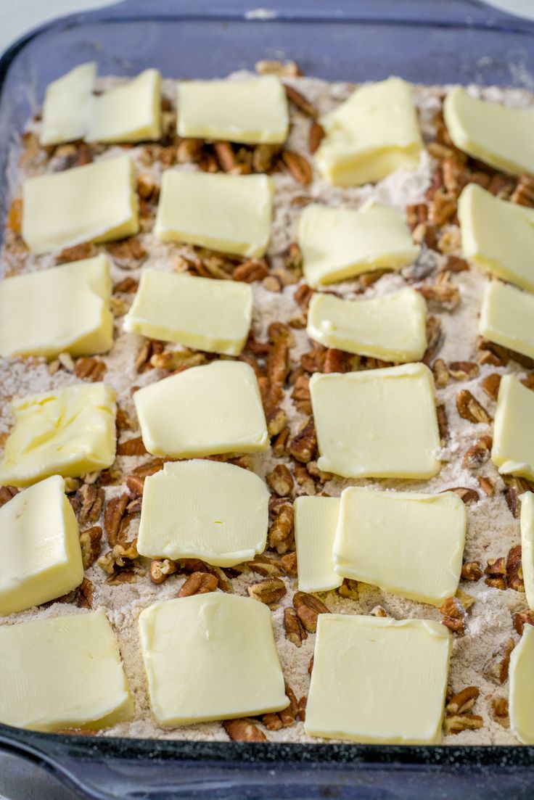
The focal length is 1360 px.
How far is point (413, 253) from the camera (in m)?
0.435
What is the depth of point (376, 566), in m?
0.358
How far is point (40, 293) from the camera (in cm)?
42.9
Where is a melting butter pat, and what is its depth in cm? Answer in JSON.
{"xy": [210, 659], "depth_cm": 34.5}
